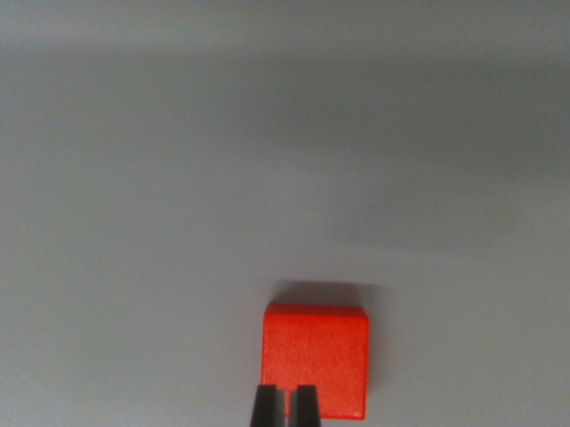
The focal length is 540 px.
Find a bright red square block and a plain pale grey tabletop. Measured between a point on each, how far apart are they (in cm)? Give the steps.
Bright red square block: at (315, 356), depth ≈ 22.5 cm
Plain pale grey tabletop: at (134, 222), depth ≈ 24.5 cm
Difference in the image plane ≈ 9.8 cm
Depth difference = 24.5 - 22.5 = 2.0 cm
Straight-line distance = √(difference in the image plane² + depth difference²) = √(9.8² + 2.0²) = 10.0 cm
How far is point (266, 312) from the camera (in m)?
0.229
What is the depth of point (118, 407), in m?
0.248
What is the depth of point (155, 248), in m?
0.245
